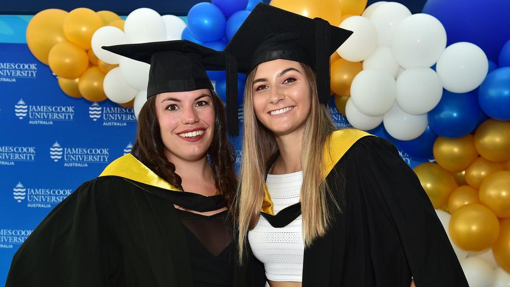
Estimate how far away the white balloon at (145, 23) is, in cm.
347.5
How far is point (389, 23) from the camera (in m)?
3.328
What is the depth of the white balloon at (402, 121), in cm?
329.3
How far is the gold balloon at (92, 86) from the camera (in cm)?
387.7
